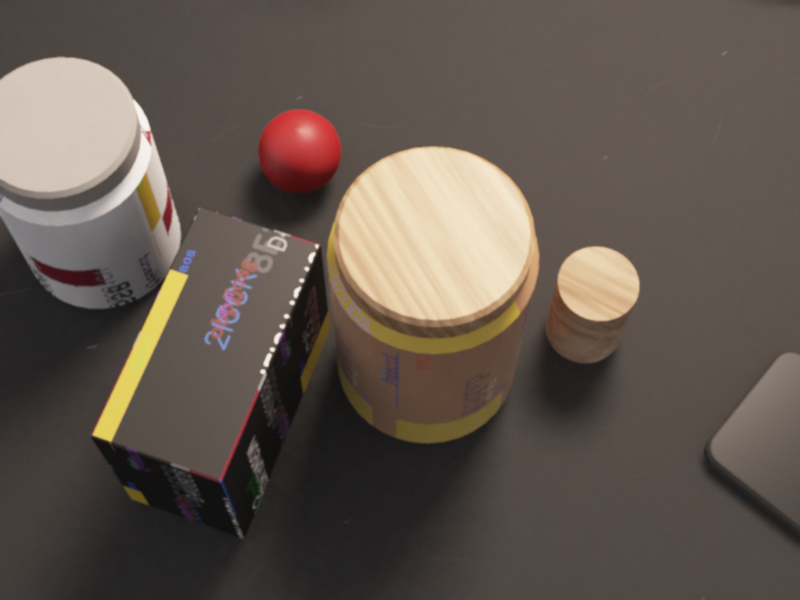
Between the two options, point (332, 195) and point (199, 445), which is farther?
point (332, 195)

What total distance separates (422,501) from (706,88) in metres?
0.261

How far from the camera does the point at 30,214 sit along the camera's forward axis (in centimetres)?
54.2

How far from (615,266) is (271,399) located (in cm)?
16.1

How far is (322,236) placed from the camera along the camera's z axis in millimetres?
643

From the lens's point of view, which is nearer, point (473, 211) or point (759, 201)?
point (473, 211)

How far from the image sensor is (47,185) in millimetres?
528

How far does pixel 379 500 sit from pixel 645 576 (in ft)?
0.395

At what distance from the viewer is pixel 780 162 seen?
66.1 centimetres

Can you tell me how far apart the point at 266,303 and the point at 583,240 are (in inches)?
7.23

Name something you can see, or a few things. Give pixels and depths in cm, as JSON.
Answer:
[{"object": "box", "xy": [217, 372], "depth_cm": 51.8}, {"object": "jar", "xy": [430, 291], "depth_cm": 48.4}]

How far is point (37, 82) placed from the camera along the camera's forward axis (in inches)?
21.56

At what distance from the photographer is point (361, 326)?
500 millimetres

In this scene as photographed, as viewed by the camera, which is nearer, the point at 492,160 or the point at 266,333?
the point at 266,333

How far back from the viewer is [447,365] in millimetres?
508

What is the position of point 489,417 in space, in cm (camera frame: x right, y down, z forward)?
(4.0, 5.3, 59.7)

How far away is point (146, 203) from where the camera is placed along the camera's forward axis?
56.8 cm

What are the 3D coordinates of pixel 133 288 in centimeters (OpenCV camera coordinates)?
(-12.3, -0.5, 61.2)
